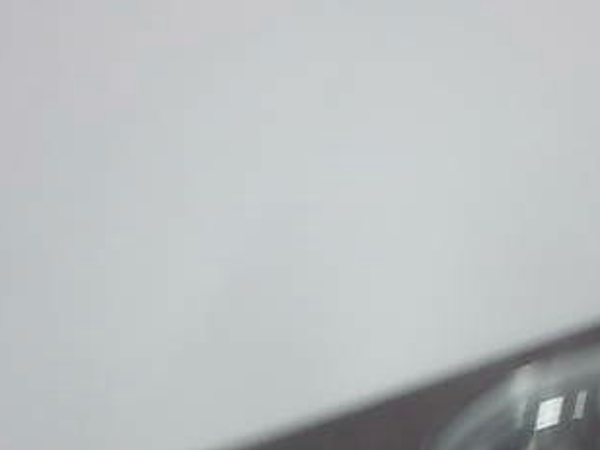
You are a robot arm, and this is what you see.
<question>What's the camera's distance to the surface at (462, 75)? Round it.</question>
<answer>Estimated at 82 centimetres.</answer>
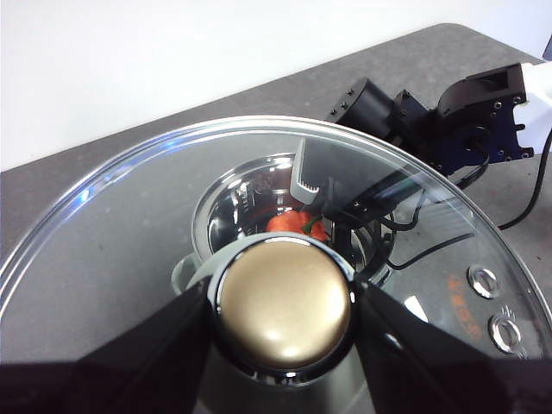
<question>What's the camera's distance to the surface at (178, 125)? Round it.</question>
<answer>Estimated at 84 centimetres.</answer>
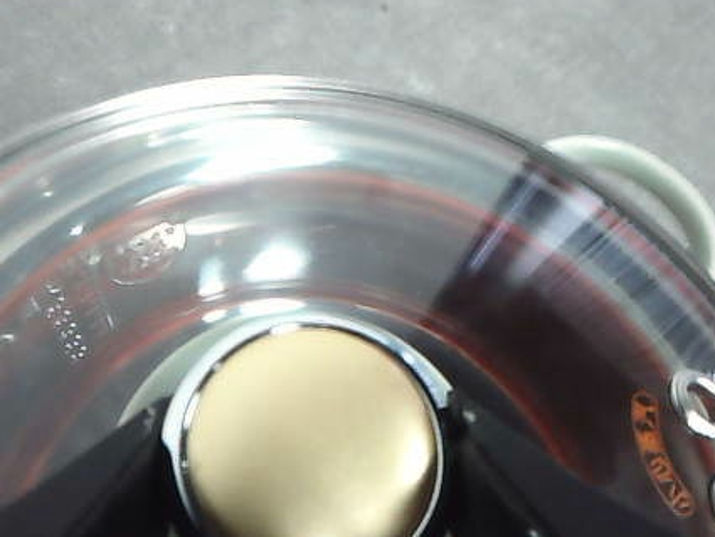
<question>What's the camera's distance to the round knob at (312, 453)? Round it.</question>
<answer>Estimated at 11 centimetres.</answer>
